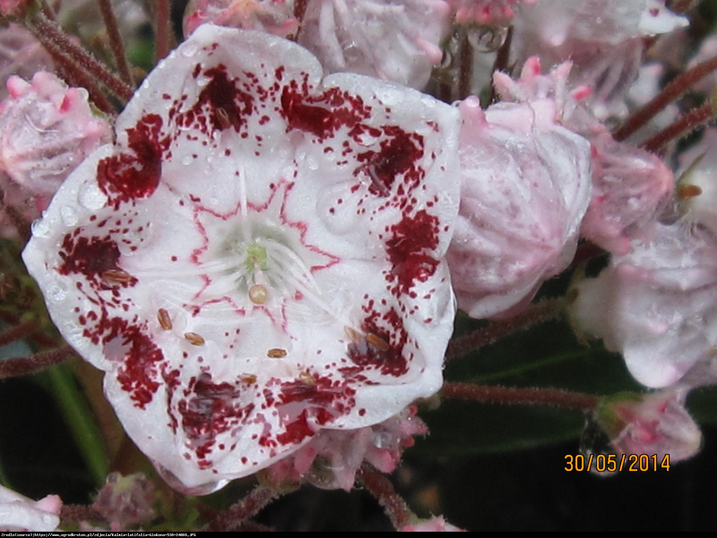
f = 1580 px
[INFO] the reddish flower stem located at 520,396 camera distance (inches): 3.8
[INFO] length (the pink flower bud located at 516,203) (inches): 0.5
